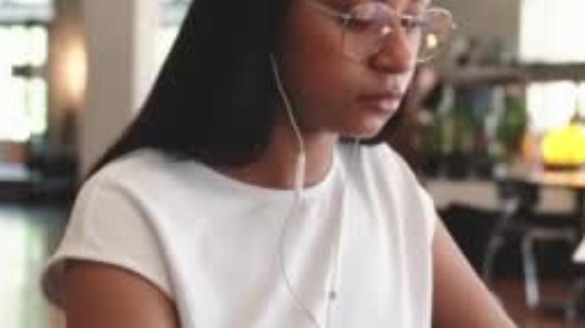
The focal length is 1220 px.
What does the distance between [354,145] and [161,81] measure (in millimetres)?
252

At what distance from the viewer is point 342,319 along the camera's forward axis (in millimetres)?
1251

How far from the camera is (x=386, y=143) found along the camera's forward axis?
146 cm

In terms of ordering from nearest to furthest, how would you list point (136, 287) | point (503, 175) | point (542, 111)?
point (136, 287)
point (503, 175)
point (542, 111)

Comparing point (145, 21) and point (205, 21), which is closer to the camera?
point (205, 21)

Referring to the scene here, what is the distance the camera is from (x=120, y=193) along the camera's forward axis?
1163 millimetres

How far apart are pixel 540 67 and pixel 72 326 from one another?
807cm

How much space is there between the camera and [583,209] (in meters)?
6.99

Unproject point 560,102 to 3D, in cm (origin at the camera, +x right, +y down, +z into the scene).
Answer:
(264, -61, 1238)

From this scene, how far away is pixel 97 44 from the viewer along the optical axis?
30.3 ft

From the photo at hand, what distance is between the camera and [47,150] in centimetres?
1601

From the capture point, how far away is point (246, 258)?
1.22 m

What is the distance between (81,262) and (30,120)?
16515 mm

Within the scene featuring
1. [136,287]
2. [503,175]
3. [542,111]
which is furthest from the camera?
[542,111]

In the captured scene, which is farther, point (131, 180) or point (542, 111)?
point (542, 111)

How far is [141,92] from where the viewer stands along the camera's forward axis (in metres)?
9.36

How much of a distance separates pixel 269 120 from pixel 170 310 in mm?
232

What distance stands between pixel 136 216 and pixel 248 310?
0.15 m

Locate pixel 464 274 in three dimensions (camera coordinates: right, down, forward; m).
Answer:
(0.20, 0.13, 1.43)

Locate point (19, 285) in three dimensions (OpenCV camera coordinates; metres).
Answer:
(-1.92, 0.85, 8.46)

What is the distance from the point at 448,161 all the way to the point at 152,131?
814 centimetres

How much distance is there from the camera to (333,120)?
1196mm

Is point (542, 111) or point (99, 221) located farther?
point (542, 111)
